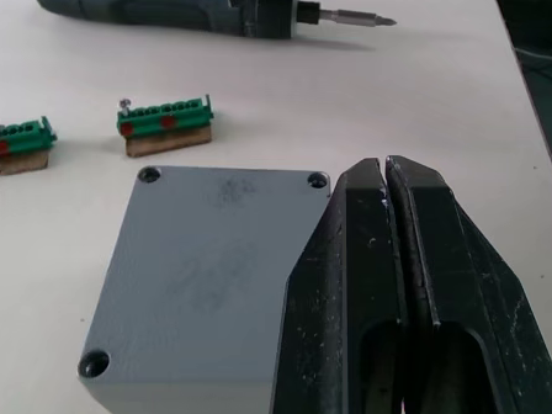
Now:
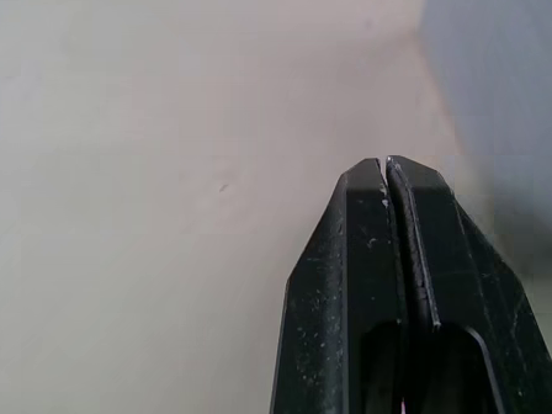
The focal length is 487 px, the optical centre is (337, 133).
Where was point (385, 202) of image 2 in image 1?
on the gripper
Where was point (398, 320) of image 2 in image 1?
on the gripper
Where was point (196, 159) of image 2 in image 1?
out of view
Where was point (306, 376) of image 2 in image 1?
on the gripper
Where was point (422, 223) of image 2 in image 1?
on the gripper
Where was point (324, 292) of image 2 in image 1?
on the gripper
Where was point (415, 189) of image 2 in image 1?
on the gripper
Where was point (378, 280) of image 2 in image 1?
on the gripper
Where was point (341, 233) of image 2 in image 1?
on the gripper
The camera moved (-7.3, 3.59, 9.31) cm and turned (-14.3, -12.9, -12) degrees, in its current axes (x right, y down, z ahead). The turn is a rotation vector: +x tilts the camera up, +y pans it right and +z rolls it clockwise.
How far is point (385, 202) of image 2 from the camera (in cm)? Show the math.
Same point in image 1: it moves with the camera, so can't triangulate
Depth by eye ~ 7.3 cm
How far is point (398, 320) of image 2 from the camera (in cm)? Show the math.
Same point in image 1: it moves with the camera, so can't triangulate
Depth by eye ~ 5.7 cm
